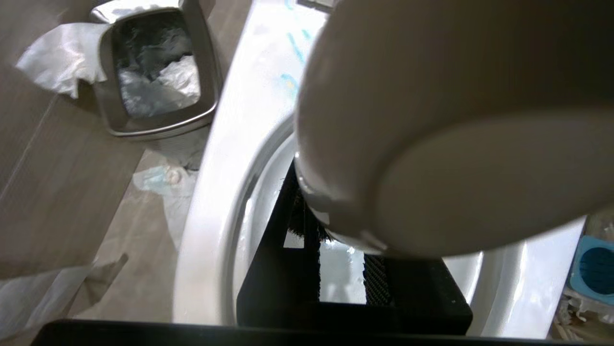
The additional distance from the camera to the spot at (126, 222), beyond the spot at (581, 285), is 20 cm.
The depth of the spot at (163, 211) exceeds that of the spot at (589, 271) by 19 cm.
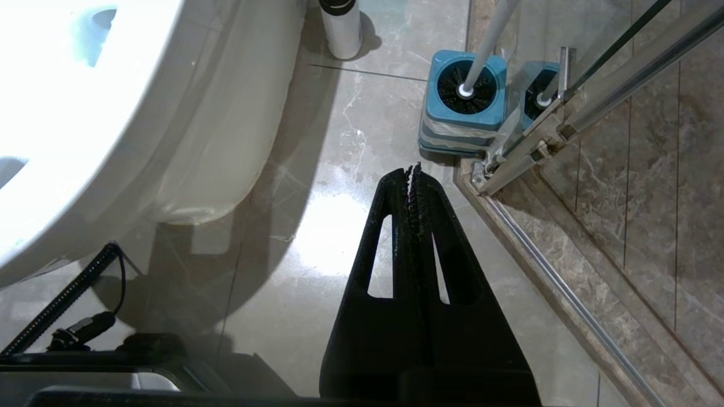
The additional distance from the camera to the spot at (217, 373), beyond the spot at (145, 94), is 35 cm.
